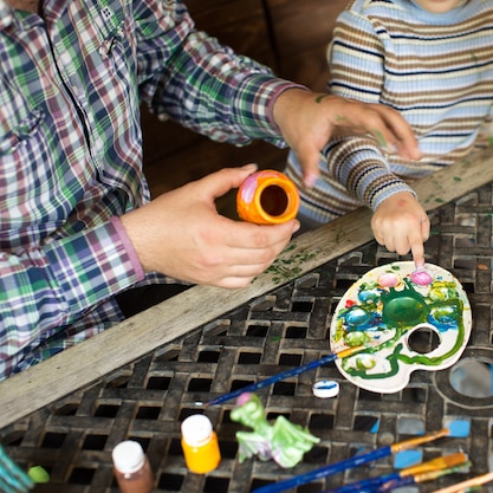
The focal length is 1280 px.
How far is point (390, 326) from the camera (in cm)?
119.5
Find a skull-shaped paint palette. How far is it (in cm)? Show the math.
Pixel: (399, 324)
Edges: (336, 362), (464, 290)
Apparent span = sqrt((464 - 336)^2 + (362 - 290)^2) = 147 px
True span: about 13.8 cm
Distance = focal length * true span / apparent span = 1280 * 13.8 / 147 = 120.2 cm
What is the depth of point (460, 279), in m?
1.252
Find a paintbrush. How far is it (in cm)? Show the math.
Pixel: (284, 375)
Edges: (195, 404), (367, 345)
Apparent span = sqrt((367 - 195)^2 + (404 - 345)^2) = 182 px
True span: about 16.4 cm
Distance = focal length * true span / apparent span = 1280 * 16.4 / 182 = 115.3 cm
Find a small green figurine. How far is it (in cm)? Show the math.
Pixel: (268, 435)
Edges: (231, 412), (303, 454)
Apparent span = sqrt((303 - 231)^2 + (454 - 412)^2) = 83 px
True span: about 7.1 cm
Distance = focal length * true span / apparent span = 1280 * 7.1 / 83 = 109.5 cm
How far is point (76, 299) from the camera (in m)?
1.220
